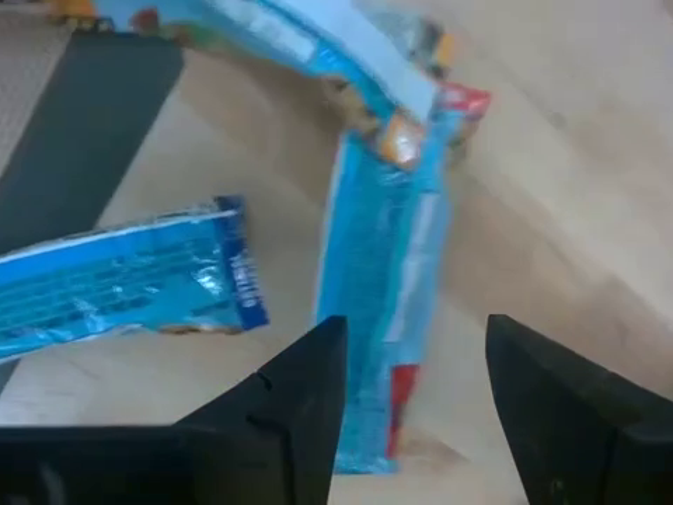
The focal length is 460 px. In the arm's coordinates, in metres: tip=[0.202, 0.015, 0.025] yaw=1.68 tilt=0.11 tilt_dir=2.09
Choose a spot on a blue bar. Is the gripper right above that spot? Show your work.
Blue bar: at (370, 337)
Going straight down, the gripper lands at: (404, 294)
Error right in the image ≈ -0.010 m
Error up in the image ≈ -0.014 m
Image right, in the arm's axes = (cos(yaw), sin(yaw)) = (cos(1.68), sin(1.68)) = (-0.109, 0.994)
Image up, in the arm's axes = (-sin(yaw), cos(yaw)) = (-0.994, -0.109)
Move = error right * image right + error up * image up = -0.010 * (-0.109, 0.994) + (-0.014) * (-0.994, -0.109) = (0.015, -0.008) m
Goal = tip + move = (0.202, 0.015) + (0.015, -0.008) = (0.217, 0.007) m
Distance to move = sqrt(0.015^2 + (-0.008)^2) = 0.017 m
Lined up (within 0.02 m)? 0.017 < 0.02, so yes
